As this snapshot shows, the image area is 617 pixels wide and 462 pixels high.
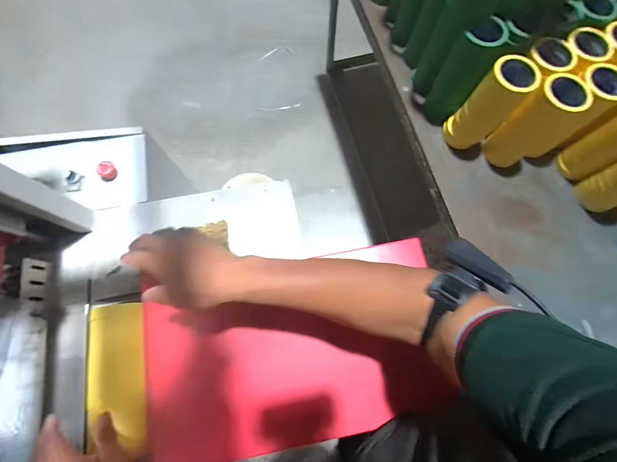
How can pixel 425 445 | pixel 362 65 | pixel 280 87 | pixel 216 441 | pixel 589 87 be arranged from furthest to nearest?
pixel 280 87 → pixel 362 65 → pixel 589 87 → pixel 216 441 → pixel 425 445

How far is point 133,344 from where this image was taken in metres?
0.50

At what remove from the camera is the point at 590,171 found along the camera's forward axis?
0.76 meters

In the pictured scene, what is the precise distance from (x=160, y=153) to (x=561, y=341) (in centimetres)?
83.1

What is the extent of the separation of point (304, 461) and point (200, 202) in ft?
1.77

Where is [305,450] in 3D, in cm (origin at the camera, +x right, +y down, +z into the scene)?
(-0.6, 38.8, 52.8)

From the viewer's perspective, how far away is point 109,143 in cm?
74.4

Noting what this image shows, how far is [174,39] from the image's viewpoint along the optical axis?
194.5cm

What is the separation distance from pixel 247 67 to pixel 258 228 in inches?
61.46

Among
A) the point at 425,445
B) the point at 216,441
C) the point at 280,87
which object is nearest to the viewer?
the point at 425,445

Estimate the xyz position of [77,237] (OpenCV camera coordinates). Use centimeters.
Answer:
(-48.7, 1.2, 62.6)

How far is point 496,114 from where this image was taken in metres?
0.72

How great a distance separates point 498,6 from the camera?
2.105 ft

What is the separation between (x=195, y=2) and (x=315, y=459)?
2.59 meters

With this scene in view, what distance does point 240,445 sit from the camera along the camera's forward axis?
1.323 feet

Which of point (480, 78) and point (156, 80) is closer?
point (480, 78)

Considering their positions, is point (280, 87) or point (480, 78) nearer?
point (480, 78)

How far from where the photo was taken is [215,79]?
181.4 cm

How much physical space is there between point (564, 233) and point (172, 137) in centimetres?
175.2

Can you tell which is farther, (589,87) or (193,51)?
(193,51)

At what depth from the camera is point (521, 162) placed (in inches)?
32.58

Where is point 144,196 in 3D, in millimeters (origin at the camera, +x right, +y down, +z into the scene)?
(-371, -79, 674)

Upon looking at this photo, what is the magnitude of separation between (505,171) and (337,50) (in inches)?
46.50
